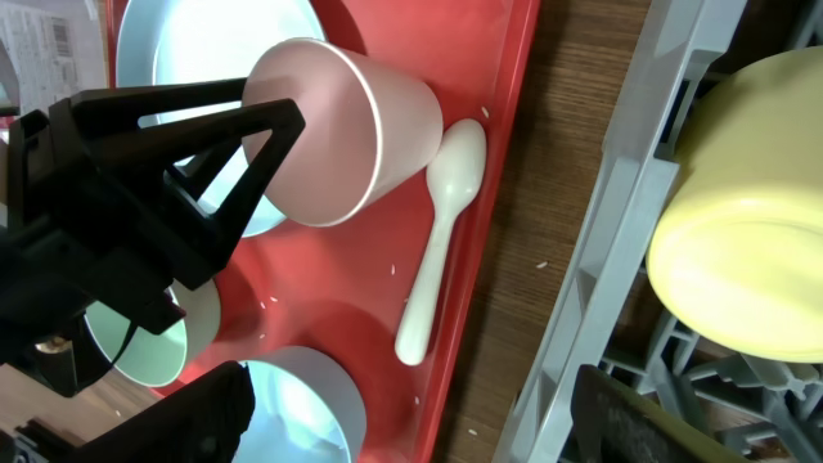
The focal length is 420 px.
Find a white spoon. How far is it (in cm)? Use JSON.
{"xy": [437, 245], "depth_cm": 24.8}
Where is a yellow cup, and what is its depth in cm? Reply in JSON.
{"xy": [733, 220], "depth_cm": 10.2}
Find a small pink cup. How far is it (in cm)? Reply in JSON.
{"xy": [347, 129], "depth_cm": 21.1}
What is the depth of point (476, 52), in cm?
21.9
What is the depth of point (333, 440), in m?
0.322
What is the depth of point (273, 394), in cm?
33.1
